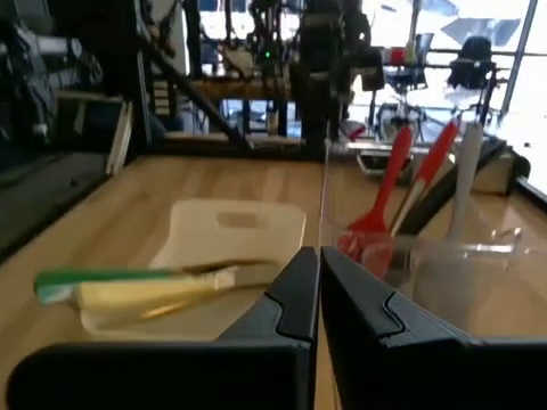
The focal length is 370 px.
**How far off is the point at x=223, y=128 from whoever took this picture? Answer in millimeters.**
roughly 746mm

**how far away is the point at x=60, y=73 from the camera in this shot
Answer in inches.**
roughly 34.1in

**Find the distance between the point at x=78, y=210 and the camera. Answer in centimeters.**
roughly 55.5cm

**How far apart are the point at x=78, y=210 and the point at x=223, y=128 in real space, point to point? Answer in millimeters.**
roughly 312mm

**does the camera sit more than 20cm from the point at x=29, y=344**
yes

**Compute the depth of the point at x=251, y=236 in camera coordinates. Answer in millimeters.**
roughly 402mm

